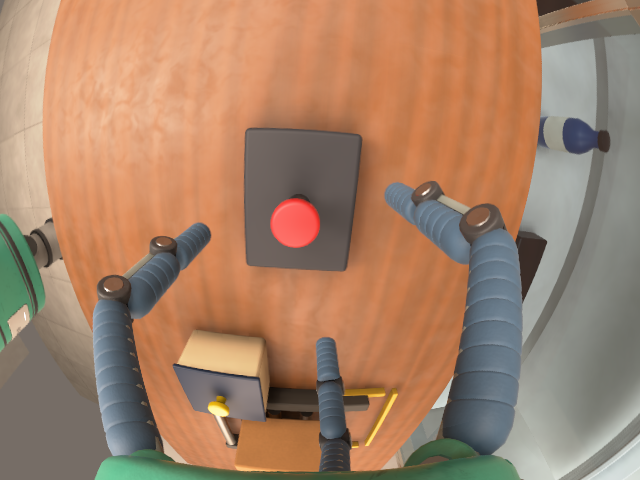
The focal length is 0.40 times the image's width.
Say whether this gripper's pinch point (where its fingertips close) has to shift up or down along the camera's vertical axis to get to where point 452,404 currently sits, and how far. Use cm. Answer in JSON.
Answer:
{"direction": "down", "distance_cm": 1.6}

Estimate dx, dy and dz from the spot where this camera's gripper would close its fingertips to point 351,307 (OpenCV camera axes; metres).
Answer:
(0.059, 0.092, 0.236)

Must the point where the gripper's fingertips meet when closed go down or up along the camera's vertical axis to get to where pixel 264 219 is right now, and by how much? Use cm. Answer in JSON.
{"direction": "up", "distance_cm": 4.0}

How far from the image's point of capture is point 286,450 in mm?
387

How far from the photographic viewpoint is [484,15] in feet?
0.725

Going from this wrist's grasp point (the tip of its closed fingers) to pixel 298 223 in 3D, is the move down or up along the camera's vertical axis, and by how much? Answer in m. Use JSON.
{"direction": "up", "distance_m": 0.031}

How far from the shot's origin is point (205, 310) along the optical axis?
39.9 centimetres

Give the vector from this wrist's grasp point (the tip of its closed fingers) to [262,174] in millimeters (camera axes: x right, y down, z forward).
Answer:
(-55, -89, 107)

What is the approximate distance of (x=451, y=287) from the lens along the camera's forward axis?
0.396 metres

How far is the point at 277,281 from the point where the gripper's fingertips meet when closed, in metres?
0.224

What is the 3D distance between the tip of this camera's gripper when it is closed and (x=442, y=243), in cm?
9.9

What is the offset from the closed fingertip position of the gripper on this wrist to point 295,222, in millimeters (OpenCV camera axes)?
(-13, -32, 56)

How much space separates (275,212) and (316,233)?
1.60 inches

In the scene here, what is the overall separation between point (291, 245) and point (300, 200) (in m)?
0.041

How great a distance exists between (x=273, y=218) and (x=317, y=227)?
3.9cm

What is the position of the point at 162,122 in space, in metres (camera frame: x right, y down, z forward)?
(-0.215, -0.160, 0.280)

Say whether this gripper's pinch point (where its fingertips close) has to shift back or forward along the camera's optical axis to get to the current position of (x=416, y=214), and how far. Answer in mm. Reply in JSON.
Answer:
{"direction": "back", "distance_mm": 62}

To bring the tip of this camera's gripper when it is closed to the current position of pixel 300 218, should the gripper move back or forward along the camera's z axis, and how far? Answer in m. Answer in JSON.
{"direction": "forward", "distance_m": 0.055}

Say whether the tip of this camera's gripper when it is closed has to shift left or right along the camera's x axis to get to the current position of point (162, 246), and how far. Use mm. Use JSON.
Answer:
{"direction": "left", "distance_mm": 68}

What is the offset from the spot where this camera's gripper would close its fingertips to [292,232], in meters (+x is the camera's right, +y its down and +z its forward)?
(-0.015, -0.023, 0.060)
